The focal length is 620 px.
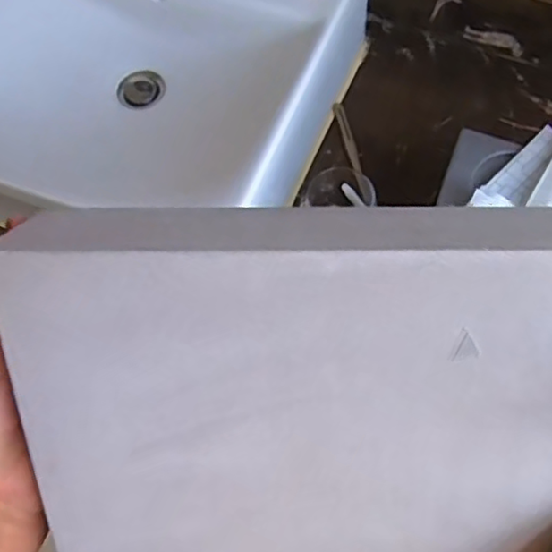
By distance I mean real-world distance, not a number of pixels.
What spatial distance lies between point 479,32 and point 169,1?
40.4 centimetres

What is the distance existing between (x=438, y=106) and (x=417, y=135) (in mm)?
54

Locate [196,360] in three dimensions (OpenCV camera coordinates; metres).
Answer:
(-0.029, 0.032, 0.233)

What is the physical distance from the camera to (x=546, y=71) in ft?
2.675

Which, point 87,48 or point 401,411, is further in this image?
point 87,48

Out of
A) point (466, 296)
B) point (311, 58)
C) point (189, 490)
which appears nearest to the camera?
point (466, 296)

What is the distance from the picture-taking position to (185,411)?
0.791 feet

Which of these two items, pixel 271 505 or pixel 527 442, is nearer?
pixel 527 442

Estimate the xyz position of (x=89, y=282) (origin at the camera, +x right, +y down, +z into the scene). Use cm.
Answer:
(-6.5, 0.3, 22.5)

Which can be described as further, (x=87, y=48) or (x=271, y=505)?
(x=87, y=48)

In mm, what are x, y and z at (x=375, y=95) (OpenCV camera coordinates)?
(133, -238, 825)

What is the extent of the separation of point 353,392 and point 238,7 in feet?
2.448

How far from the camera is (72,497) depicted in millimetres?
261

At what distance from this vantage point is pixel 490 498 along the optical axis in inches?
9.58

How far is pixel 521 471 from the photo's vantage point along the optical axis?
0.776 feet

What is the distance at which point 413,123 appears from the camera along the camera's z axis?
0.802m

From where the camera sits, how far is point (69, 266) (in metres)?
0.224

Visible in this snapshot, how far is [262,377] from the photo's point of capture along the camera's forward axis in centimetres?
23.3

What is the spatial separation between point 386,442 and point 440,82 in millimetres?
688

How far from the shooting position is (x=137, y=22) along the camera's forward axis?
832 mm

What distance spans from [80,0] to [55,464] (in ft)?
2.314

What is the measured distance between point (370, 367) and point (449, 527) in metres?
0.084

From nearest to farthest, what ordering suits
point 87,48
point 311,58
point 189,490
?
point 189,490
point 311,58
point 87,48
